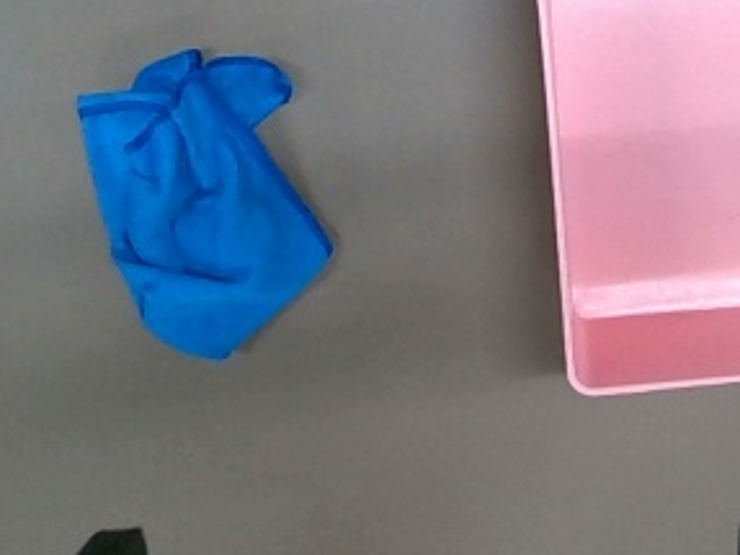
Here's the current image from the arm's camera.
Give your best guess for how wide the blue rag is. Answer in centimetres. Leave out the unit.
11.3
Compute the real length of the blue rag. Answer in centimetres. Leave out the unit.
18.2
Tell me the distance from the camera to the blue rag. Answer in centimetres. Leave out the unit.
60.9
